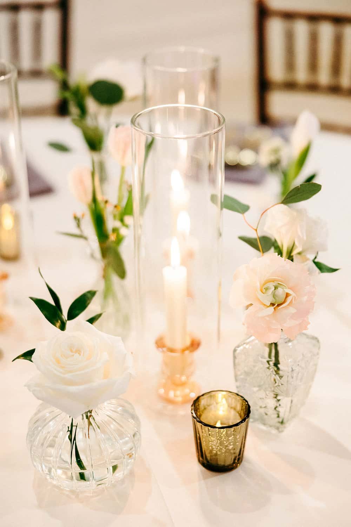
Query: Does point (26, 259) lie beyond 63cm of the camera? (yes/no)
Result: Yes.
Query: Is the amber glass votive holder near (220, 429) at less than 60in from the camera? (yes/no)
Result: Yes.
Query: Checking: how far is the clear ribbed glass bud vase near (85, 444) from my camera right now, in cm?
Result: 74.3cm.
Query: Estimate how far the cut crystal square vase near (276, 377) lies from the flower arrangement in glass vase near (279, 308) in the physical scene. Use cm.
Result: 8.6cm.
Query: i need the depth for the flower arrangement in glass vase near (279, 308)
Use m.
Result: 0.706m.
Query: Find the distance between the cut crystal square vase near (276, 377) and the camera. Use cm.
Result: 76.8cm.
